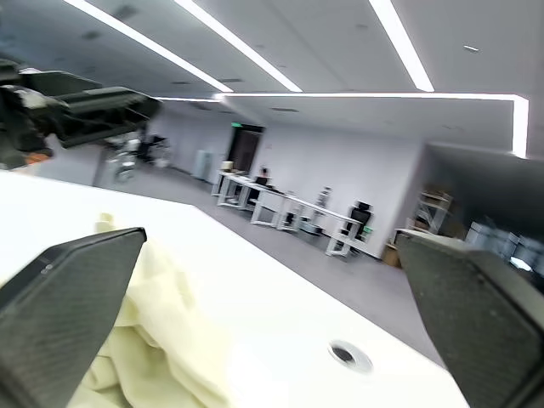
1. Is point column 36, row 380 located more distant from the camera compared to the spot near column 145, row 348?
No
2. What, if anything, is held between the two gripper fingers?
Nothing between the fingers
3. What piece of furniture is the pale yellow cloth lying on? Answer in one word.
Table
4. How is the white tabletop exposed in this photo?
It is overexposed, appearing as bright white with almost no surface detail.
